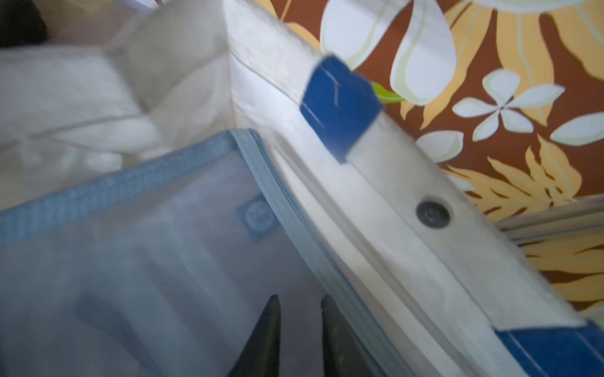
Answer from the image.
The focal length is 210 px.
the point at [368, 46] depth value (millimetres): 283
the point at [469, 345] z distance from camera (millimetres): 110
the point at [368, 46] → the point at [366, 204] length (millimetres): 255
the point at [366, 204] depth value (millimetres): 117
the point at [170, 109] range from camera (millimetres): 109
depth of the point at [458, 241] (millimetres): 92
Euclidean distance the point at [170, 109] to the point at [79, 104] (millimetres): 34
